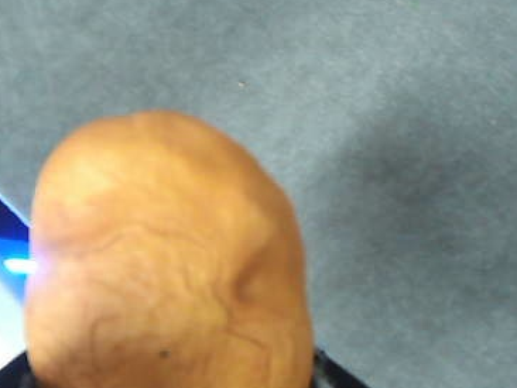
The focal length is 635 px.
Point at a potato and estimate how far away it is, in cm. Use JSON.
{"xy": [167, 338], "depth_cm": 9.9}
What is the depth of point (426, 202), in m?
0.251
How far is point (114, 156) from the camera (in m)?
0.105
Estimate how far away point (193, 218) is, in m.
0.101
